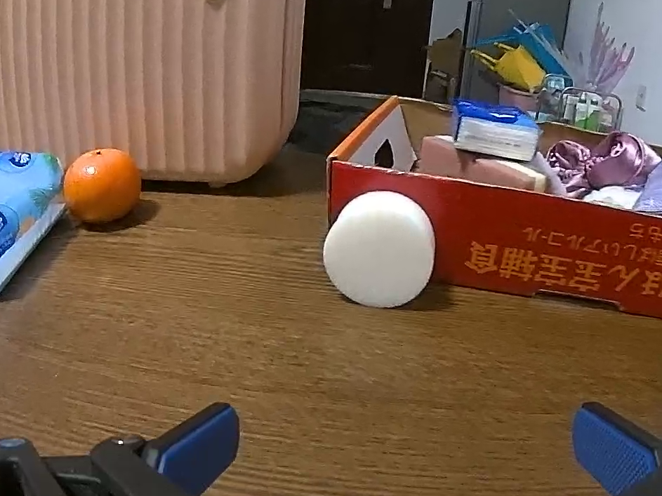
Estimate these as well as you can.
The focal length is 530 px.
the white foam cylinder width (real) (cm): 6.0
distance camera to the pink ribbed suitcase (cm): 34.6
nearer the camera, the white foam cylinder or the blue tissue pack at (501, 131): white foam cylinder
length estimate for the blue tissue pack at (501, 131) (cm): 5.7
